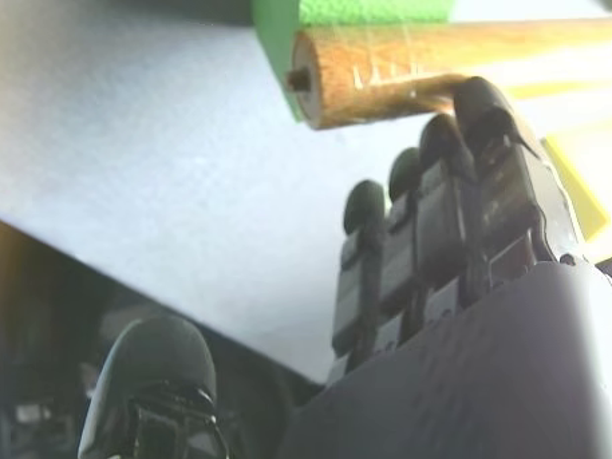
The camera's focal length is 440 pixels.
Question: Say which is nearer to the lens: pixel (107, 101) or pixel (607, 141).
Answer: pixel (107, 101)

Question: Pixel (390, 102) — depth, in millimetres? Leave out the unit.
Answer: 146

Question: Okay, pixel (366, 71) versus pixel (597, 38): which one's closer to the camera?
Answer: pixel (366, 71)

